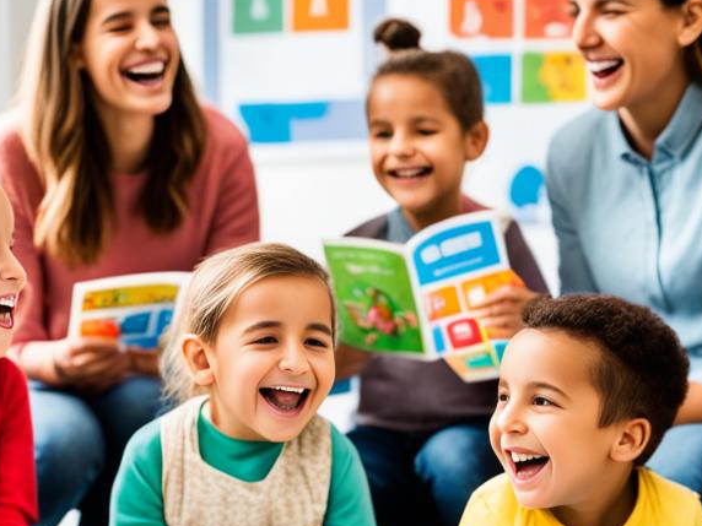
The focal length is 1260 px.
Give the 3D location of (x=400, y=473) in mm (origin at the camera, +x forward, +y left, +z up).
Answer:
(2011, -79, -337)

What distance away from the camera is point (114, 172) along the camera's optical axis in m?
2.20

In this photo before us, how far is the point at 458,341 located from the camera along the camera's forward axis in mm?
1844

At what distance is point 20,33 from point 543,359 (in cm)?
200

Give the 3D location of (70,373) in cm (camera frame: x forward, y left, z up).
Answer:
(193, 43, -17)

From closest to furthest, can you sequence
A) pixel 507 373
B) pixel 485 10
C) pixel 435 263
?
pixel 507 373
pixel 435 263
pixel 485 10

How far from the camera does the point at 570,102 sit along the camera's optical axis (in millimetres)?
2866

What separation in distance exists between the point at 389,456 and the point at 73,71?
0.84m

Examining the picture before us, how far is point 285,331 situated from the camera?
5.11ft

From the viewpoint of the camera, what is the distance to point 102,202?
2.11 meters

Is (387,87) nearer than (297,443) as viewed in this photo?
No

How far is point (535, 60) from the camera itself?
2.89 m

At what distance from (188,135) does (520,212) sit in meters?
0.97

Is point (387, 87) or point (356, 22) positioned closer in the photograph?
point (387, 87)

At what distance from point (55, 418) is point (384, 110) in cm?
75

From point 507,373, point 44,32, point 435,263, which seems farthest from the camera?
point 44,32

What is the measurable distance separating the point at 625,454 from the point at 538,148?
1.53m

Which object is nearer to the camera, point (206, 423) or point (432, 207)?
point (206, 423)

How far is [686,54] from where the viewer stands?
6.54 ft

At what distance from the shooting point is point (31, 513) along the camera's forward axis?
5.26 feet

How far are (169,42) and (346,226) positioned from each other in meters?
0.98

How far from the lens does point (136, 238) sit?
2146 millimetres

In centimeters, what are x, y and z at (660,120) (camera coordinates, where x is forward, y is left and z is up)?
(200, -49, 23)
